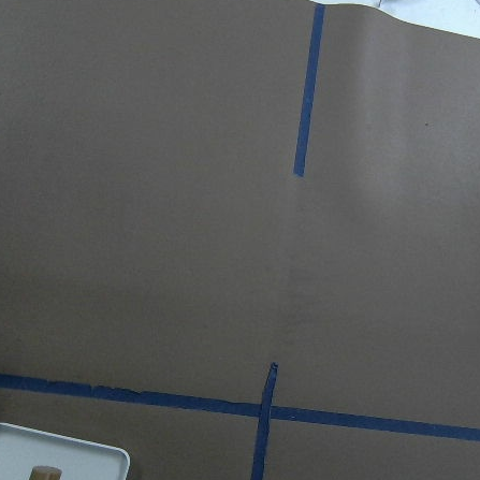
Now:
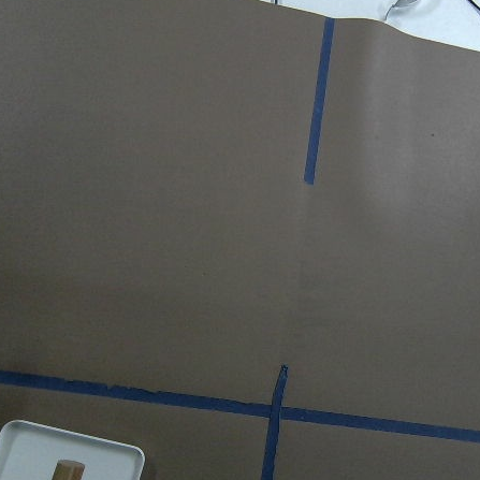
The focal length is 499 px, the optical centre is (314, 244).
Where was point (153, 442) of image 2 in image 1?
[138, 444]
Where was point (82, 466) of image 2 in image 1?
[58, 472]
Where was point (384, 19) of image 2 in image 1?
[378, 6]
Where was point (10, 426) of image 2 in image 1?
out of view
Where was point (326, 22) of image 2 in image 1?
[317, 8]
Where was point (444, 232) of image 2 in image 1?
[438, 224]
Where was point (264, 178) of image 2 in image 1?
[253, 171]
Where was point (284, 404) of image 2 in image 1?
[274, 403]
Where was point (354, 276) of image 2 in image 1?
[346, 271]
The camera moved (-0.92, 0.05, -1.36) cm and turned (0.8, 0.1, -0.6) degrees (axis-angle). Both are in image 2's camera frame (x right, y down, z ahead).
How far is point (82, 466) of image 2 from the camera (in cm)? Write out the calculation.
Same point in image 1: (58, 472)
Lens distortion: small
Corrected for the turn = (58, 472) rotated by (-0.8, -0.1, 0.6) degrees = (53, 478)
Parallax in x = 53 - 82 = -29 px
Pixels from centre = 53 - 314 = -261 px
Depth = (focal length * move right - pixels from centre * move ahead) / parallax = (499 * (-0.92) - (-261) * (-1.36)) / (-29) = (-459.08 - 354.96) / (-29) = -814.04 / (-29) = 28.1 cm
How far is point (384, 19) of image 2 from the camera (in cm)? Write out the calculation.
Same point in image 1: (378, 6)
Lens distortion: small
Corrected for the turn = (378, 6) rotated by (-0.8, -0.1, 0.6) degrees = (379, 15)
Parallax in x = 379 - 384 = -5 px, too small to triangulate
Depth ≈ 66.0 cm
